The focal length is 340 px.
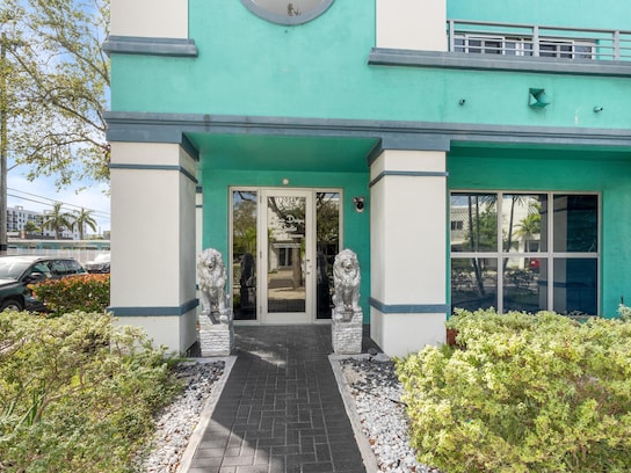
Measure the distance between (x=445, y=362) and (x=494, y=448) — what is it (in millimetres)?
570

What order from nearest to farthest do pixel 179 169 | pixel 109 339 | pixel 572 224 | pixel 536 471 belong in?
1. pixel 536 471
2. pixel 109 339
3. pixel 179 169
4. pixel 572 224

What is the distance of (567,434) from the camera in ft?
6.39

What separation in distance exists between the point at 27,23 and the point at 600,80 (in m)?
11.1

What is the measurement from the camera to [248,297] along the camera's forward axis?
6676 millimetres

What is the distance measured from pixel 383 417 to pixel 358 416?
0.76 feet

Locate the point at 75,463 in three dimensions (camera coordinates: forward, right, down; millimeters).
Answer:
(2292, -1570, 1488)

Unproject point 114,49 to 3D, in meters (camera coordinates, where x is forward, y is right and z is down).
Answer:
(4.55, -2.61, -2.44)

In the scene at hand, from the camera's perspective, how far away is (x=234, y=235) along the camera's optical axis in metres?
6.74

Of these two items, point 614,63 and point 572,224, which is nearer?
point 614,63

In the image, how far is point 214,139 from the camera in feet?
16.3

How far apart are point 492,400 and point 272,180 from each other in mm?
5357

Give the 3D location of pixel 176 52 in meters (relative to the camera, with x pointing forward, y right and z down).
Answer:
(4.62, -1.83, -2.43)

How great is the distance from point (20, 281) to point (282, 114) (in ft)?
24.7

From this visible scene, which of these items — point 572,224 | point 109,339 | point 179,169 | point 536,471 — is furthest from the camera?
point 572,224

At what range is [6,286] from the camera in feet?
25.0

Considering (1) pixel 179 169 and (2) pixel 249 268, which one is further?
(2) pixel 249 268

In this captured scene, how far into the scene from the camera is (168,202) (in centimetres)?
465

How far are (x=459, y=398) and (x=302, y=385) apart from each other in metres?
2.22

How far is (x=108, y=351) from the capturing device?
11.2ft

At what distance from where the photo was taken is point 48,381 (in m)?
2.97

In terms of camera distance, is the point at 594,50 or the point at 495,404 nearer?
the point at 495,404

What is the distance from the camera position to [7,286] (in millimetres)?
7653
